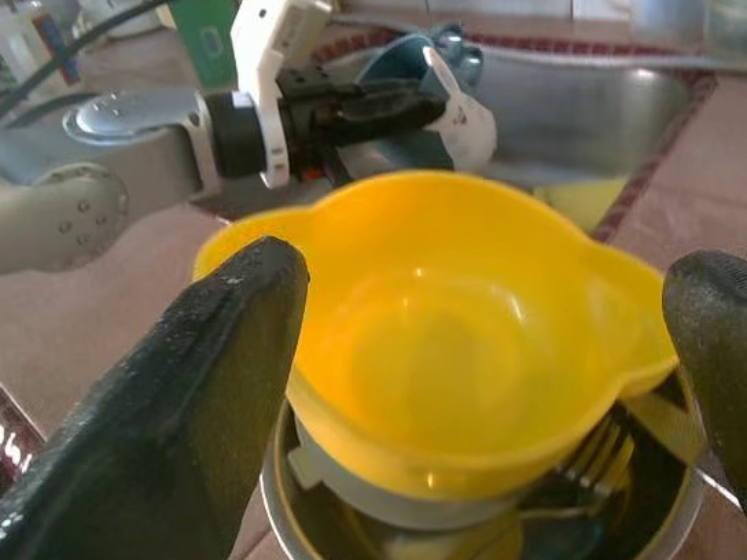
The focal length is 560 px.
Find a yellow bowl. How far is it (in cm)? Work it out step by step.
Location: (474, 331)
Endpoints: (296, 414), (565, 220)
Span in pixels = √((565 − 296)² + (414 − 220)²) = 332 px
Physical span ≈ 10.7 cm
Distance from the camera = focal length × physical span ÷ span in pixels = 560 × 10.7 ÷ 332 = 18.0 cm
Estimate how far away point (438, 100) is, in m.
0.34
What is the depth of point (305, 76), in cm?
29.1
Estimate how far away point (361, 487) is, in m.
0.17
